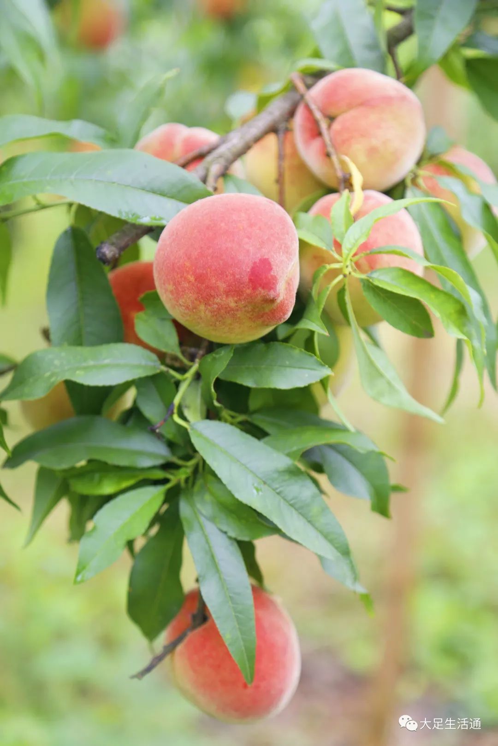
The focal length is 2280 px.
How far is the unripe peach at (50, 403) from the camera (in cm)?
122.4
